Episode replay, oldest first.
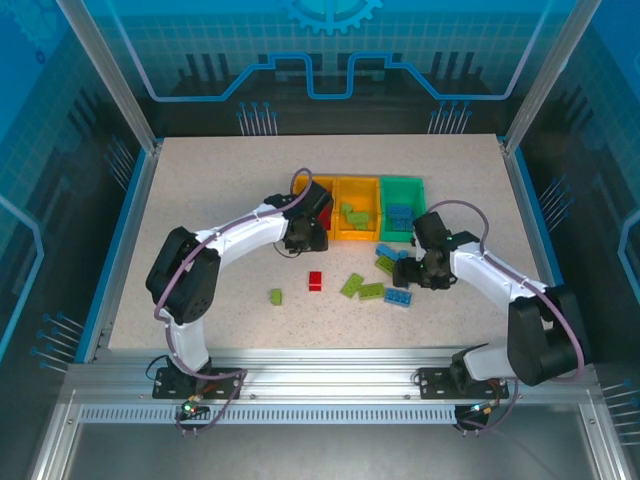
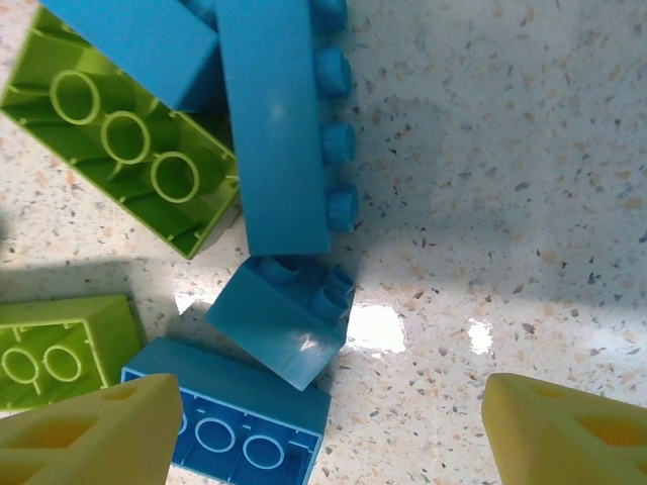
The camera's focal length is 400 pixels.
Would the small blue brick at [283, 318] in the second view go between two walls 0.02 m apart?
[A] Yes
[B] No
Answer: B
